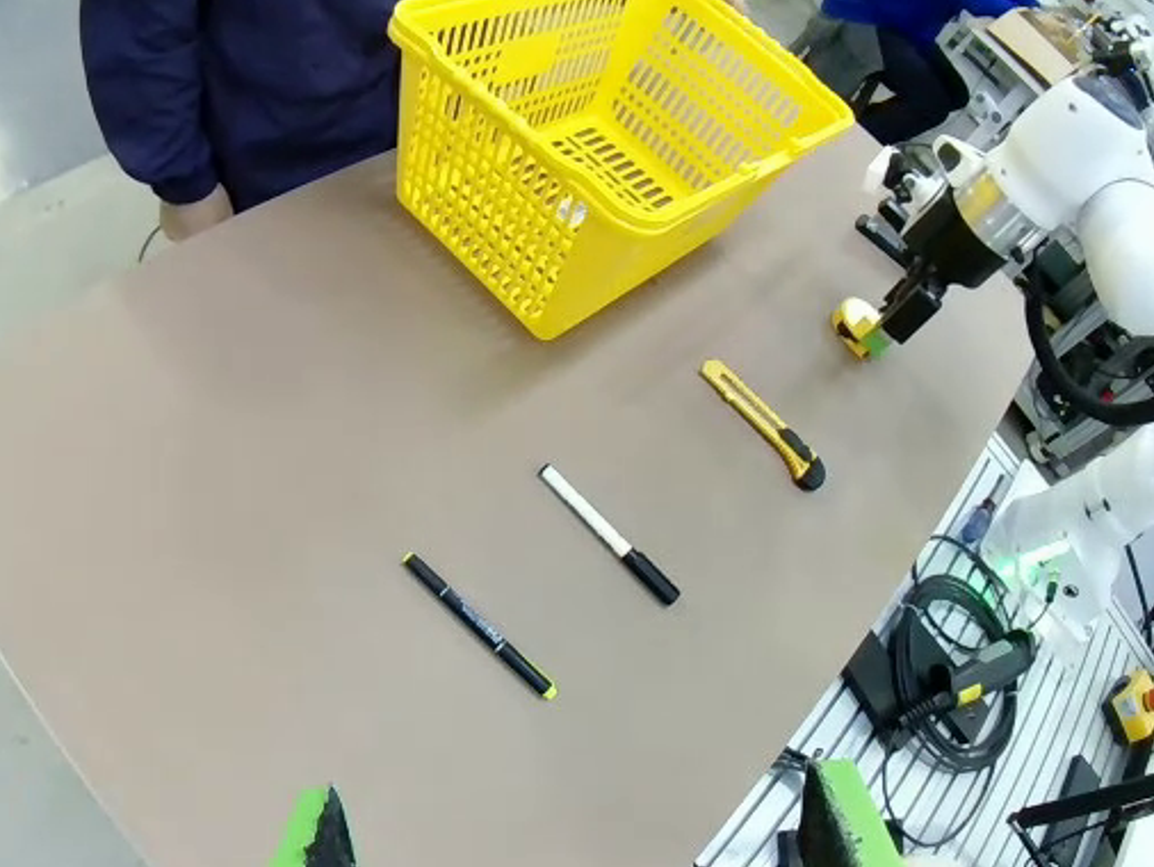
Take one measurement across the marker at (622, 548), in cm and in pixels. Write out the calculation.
Physical size ≈ 13.7 cm
Edge pixels: (542, 468), (674, 600)
Apparent size = √((674 − 542)² + (600 − 468)²) = 187 px
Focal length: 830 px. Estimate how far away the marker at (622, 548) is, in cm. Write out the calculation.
Distance from the camera = focal length × physical size ÷ apparent size = 830 × 13.7 ÷ 187 = 60.8 cm
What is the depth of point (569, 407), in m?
0.638
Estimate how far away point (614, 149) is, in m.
0.782
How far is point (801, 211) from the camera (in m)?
0.856
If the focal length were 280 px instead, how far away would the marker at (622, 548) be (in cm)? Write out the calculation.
Distance from the camera = focal length × physical size ÷ apparent size = 280 × 13.7 ÷ 187 = 20.5 cm
